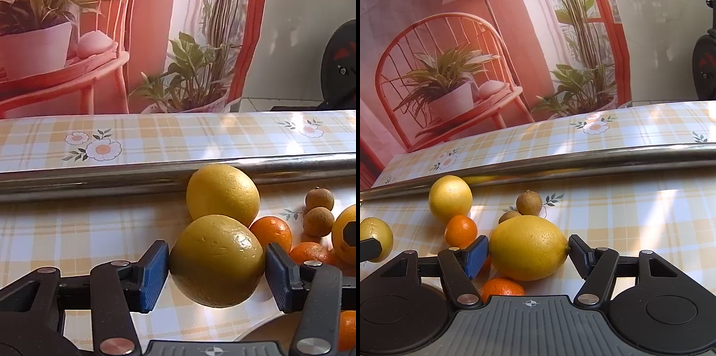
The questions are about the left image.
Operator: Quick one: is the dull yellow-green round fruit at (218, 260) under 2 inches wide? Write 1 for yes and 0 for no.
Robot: 1
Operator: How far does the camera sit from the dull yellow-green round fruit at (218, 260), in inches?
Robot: It's 5 inches away.
